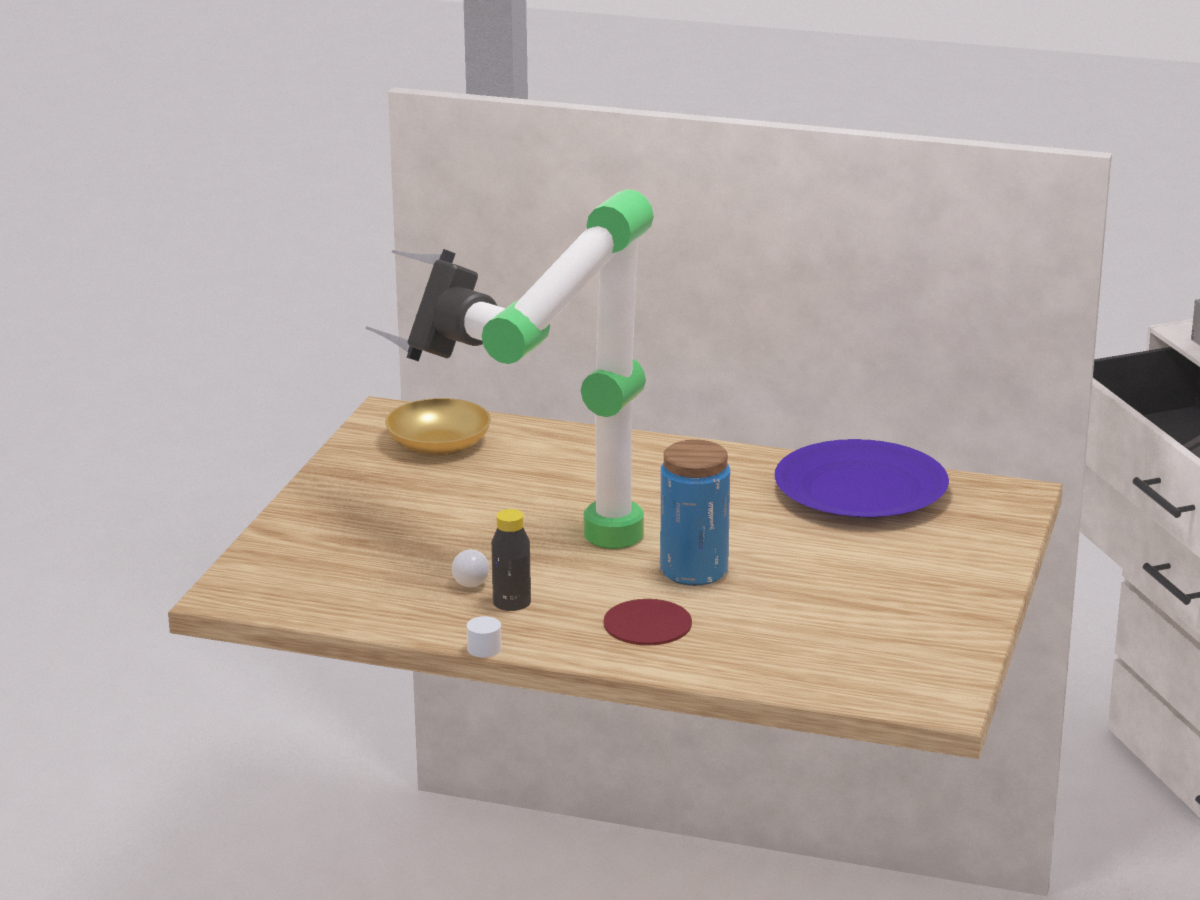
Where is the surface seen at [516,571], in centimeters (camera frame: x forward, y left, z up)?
(286.8, 9.3, -13.5)

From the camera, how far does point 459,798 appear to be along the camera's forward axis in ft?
12.557

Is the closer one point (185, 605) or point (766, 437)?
point (185, 605)

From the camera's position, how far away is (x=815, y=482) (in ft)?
10.386

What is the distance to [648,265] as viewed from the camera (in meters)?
3.370

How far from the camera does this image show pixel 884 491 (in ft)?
10.310

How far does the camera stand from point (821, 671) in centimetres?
276.6

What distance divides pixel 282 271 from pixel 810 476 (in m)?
2.758

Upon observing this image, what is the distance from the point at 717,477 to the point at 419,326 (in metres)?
0.385

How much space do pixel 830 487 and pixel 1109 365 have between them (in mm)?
709

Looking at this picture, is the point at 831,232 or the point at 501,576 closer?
the point at 501,576

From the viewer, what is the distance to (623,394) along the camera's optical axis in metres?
2.929

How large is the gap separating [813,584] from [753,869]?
84.5cm

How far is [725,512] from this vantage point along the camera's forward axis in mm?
2913

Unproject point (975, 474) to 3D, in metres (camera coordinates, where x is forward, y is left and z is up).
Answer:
(3.192, -0.465, -0.030)

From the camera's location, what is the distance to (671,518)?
2.907 metres

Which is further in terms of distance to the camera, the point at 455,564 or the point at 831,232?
the point at 831,232
